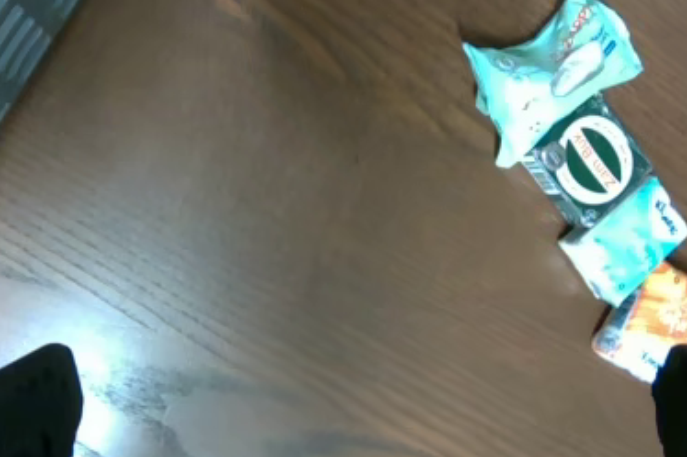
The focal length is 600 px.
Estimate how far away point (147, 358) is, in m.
0.336
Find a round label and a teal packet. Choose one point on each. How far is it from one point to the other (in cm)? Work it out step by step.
Round label: pixel (597, 169), depth: about 37.6 cm
Teal packet: pixel (539, 78), depth: about 35.5 cm
Gap across the image: about 7.0 cm
Depth gap = 37.6 - 35.5 = 2.1 cm
Straight-line distance = sqrt(gap across the image^2 + depth gap^2) = sqrt(7.0^2 + 2.1^2) = 7.3 cm
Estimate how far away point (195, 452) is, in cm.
34.2
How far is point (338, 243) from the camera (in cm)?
36.2
